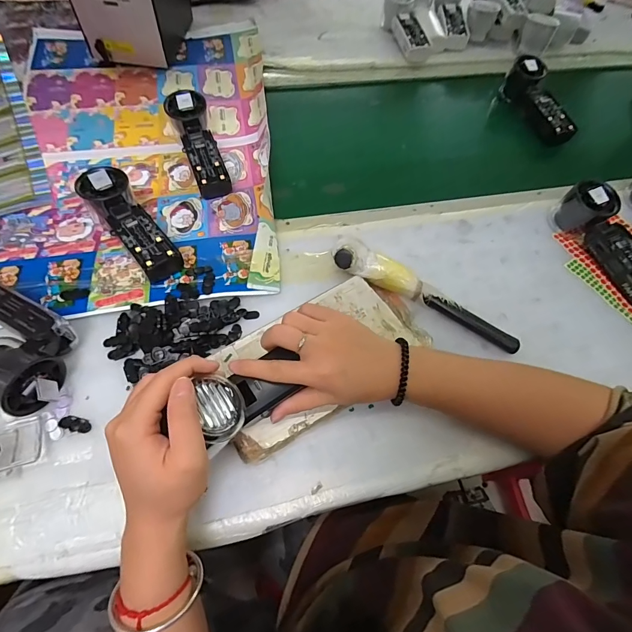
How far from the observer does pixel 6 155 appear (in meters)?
0.52

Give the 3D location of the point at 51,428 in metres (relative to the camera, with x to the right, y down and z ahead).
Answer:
(-0.244, 0.104, 0.329)

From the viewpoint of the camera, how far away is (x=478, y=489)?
1.03m

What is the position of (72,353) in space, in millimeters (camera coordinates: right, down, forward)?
(-249, 38, 365)

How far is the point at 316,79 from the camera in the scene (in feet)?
2.20

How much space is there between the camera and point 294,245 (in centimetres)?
44.6

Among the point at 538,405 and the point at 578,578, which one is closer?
the point at 578,578

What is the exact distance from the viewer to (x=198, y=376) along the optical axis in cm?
26.7

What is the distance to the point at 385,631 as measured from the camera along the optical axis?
0.26 meters

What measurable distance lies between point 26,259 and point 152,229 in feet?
0.52

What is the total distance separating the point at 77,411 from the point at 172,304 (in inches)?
5.29

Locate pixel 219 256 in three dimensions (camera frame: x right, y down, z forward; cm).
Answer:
(-11.7, -7.2, 42.9)

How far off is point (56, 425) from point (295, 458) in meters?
0.23

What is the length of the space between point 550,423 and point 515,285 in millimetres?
201

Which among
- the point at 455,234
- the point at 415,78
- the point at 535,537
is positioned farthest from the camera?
the point at 415,78

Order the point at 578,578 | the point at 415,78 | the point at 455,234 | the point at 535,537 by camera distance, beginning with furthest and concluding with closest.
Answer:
the point at 415,78, the point at 455,234, the point at 535,537, the point at 578,578

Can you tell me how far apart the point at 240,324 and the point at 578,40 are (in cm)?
92.4

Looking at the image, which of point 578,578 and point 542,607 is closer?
point 542,607

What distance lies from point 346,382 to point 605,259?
0.39 meters

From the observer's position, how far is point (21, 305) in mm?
336

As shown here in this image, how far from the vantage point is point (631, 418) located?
0.27 m

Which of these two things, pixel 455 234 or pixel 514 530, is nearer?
pixel 514 530

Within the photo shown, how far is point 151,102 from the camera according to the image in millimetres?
583
